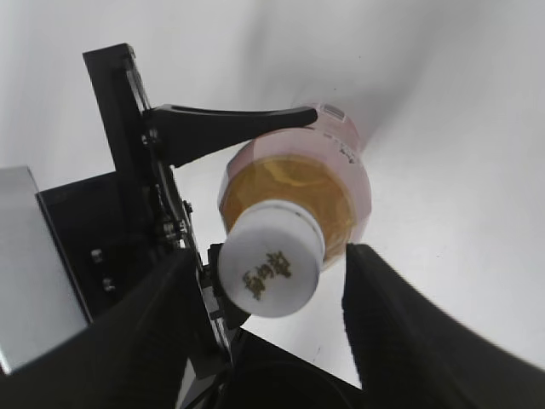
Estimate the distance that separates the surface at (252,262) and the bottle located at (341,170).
approx. 6 cm
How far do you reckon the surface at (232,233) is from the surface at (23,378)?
approx. 8 cm
